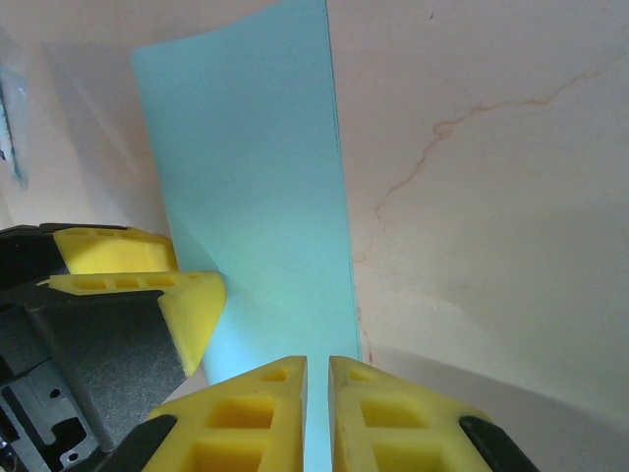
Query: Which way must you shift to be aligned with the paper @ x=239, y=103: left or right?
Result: left
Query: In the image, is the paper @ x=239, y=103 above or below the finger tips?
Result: above
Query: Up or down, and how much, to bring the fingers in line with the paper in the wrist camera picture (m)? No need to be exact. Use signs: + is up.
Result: 0.05
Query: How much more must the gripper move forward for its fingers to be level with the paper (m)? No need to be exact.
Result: 0.07
